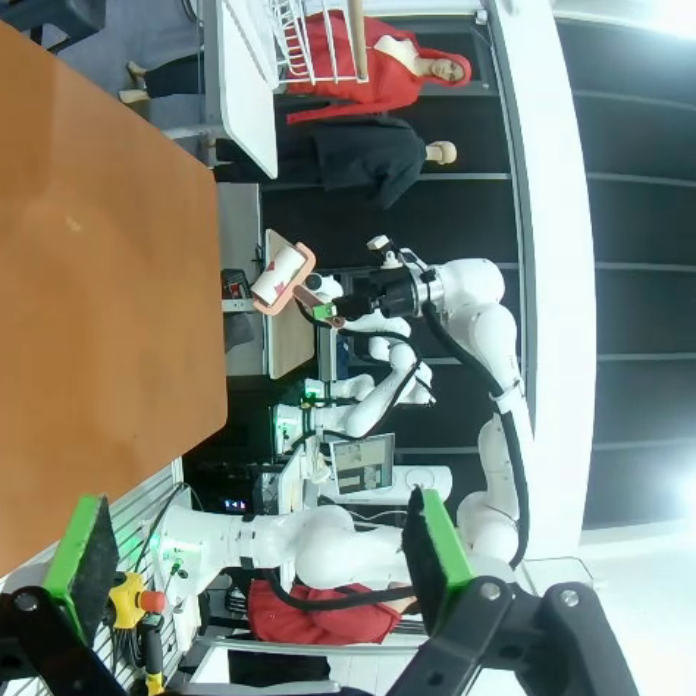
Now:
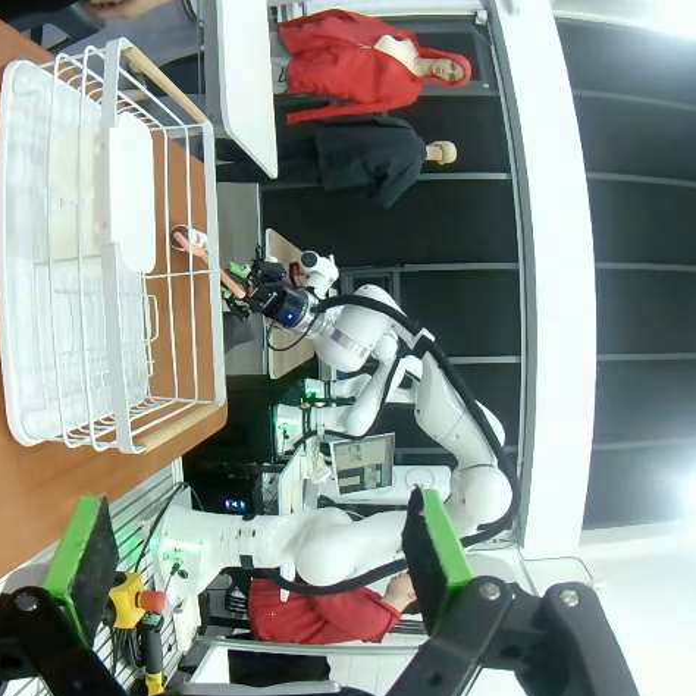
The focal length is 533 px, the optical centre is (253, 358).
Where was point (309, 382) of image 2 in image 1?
[309, 382]
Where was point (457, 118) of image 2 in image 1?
[457, 118]
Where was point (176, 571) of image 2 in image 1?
[176, 572]
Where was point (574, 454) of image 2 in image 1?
[575, 454]
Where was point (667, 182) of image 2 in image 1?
[667, 182]
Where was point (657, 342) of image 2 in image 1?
[657, 343]
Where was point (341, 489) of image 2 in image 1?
[341, 489]
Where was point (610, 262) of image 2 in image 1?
[610, 262]
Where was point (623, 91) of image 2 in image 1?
[623, 91]
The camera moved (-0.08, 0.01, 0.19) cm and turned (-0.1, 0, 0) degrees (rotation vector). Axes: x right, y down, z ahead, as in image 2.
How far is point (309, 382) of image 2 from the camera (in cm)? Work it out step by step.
Match in image 1: (309, 382)
Lens distortion: small
With the camera's turn undone = (309, 382) rotated by (0.1, 0, 0) degrees = (309, 381)
Parallax in y = 381 − 382 = -1 px, too small to triangulate
Estimated depth ≈ 234.4 cm
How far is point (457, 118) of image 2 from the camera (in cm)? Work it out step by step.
Match in image 1: (457, 118)
Lens distortion: too large to triangulate
Estimated depth ≈ 297.9 cm
